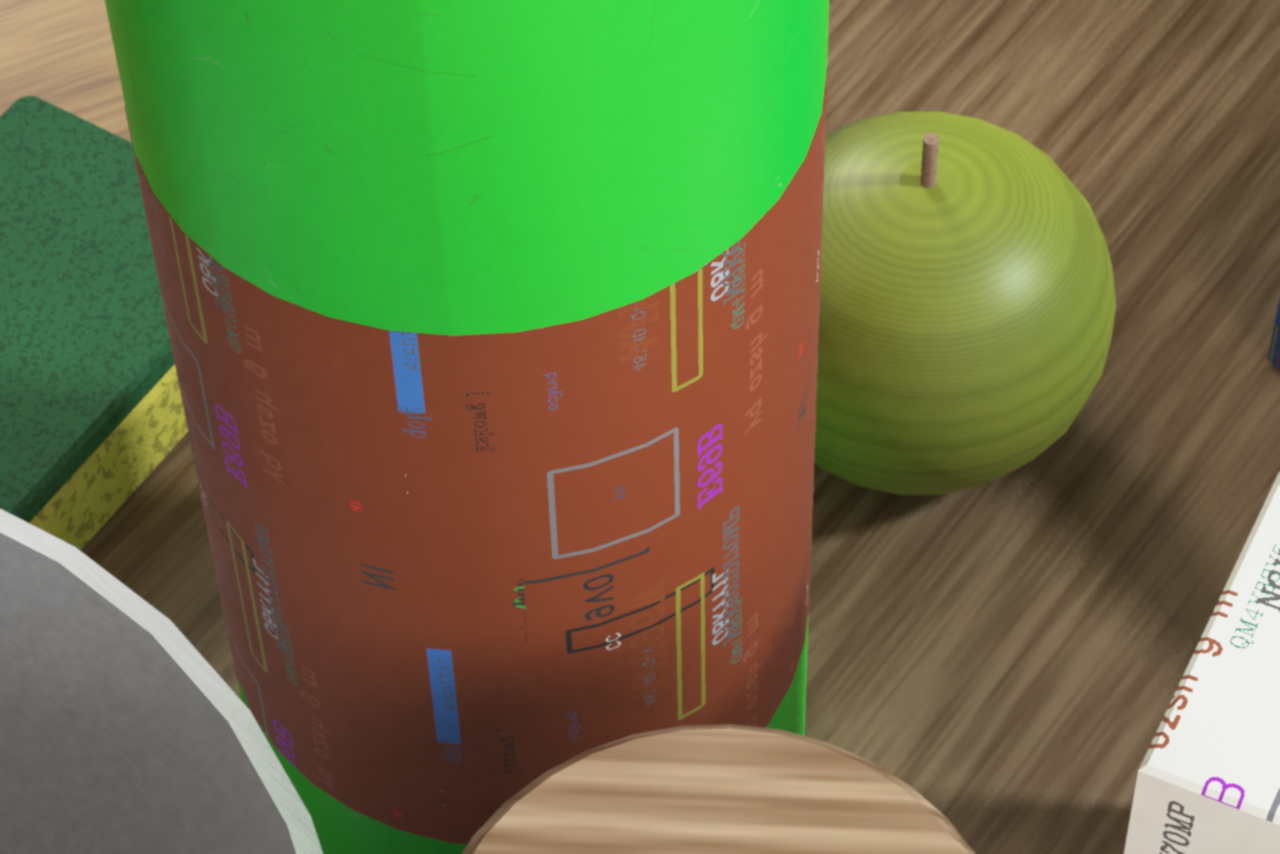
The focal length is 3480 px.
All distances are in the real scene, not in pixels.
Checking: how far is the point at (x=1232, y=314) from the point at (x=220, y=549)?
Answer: 210 millimetres
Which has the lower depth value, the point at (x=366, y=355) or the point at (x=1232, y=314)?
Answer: the point at (x=366, y=355)
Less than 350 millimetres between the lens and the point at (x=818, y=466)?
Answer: no
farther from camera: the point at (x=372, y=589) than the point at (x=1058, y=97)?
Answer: no
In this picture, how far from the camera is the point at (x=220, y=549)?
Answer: 483 millimetres
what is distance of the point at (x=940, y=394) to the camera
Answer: 548 millimetres
